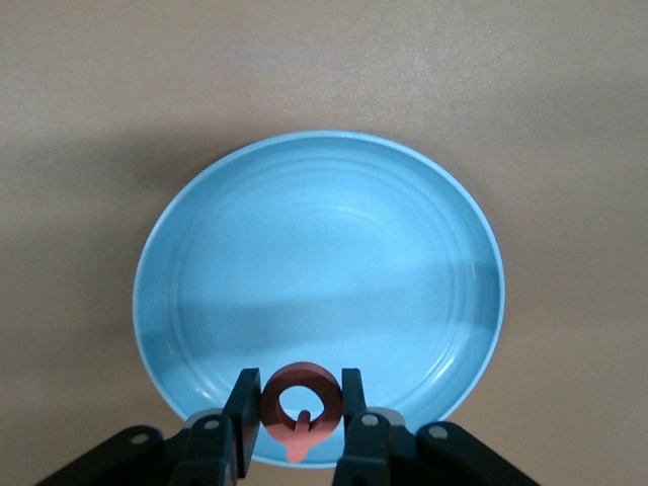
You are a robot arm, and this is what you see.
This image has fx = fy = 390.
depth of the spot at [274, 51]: 7.6 inches.
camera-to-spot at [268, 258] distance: 8.4 inches.
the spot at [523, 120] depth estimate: 8.3 inches.
